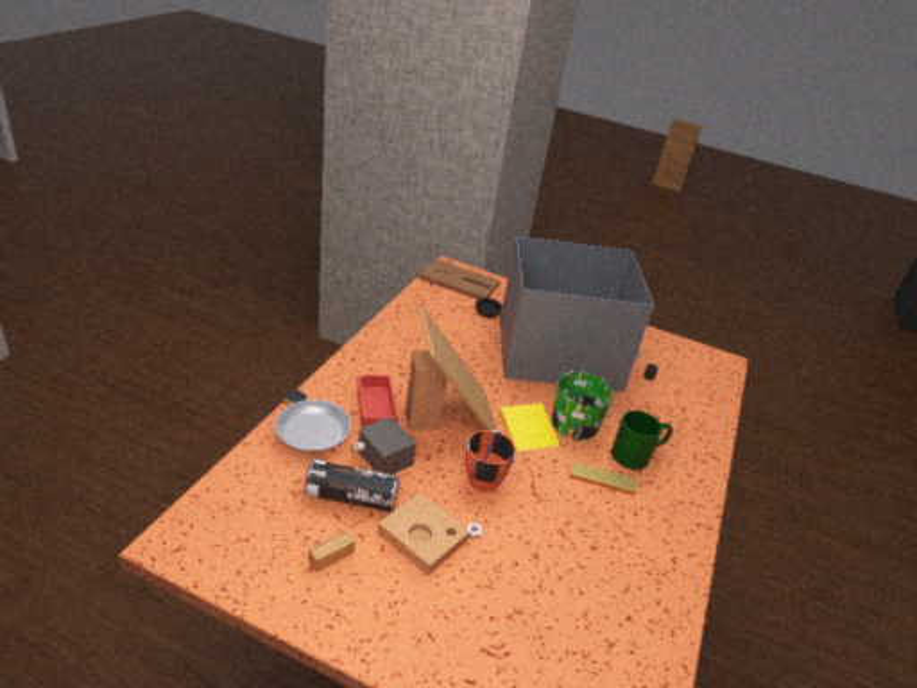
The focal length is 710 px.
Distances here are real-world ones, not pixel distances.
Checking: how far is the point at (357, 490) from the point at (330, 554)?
About 10.5 cm
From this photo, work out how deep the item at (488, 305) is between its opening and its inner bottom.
About 1.3 cm
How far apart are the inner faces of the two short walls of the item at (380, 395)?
About 10.5 cm
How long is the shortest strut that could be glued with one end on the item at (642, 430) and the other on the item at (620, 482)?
About 2.8 cm
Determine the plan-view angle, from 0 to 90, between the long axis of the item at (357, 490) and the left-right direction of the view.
About 8 deg
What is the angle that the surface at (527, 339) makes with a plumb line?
About 0 deg
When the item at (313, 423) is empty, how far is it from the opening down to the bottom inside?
About 1.8 cm
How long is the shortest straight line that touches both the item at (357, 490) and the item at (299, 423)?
About 3.5 cm
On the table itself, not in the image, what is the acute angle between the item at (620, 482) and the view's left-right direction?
About 14 deg
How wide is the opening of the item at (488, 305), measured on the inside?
About 5.2 cm
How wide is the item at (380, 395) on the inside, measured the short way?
About 4.9 cm
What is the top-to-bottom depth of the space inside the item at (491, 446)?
About 7.1 cm
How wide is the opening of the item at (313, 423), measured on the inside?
About 11.6 cm
